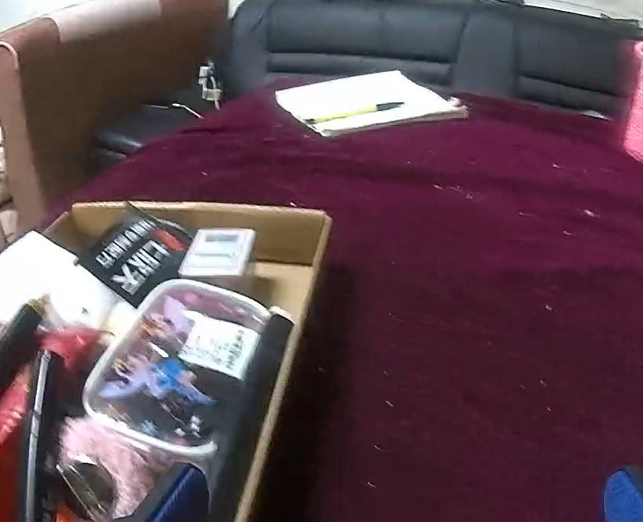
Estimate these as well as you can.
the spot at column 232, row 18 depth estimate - 1.604 m
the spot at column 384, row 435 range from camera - 0.205 m
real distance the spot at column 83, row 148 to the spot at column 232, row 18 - 0.720 m
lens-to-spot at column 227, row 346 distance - 0.214 m
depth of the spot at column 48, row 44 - 1.062 m
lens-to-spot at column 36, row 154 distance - 1.169 m
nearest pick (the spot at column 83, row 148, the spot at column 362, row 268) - the spot at column 362, row 268
